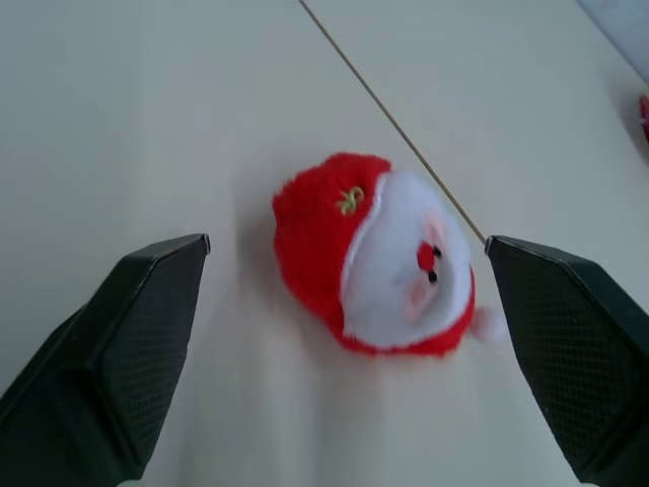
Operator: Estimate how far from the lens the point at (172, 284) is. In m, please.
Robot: Somewhere near 0.078 m.
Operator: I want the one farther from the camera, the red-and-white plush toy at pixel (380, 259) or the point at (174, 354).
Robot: The red-and-white plush toy at pixel (380, 259) is more distant.
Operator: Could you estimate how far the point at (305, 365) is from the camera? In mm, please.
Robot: Depth: 144 mm.
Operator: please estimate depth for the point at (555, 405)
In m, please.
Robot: About 0.073 m from the camera.
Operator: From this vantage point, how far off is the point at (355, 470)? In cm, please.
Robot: The camera is 13.3 cm from the point at (355, 470).
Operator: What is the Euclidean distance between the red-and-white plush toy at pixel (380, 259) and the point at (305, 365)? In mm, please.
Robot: About 49 mm, straight-line.
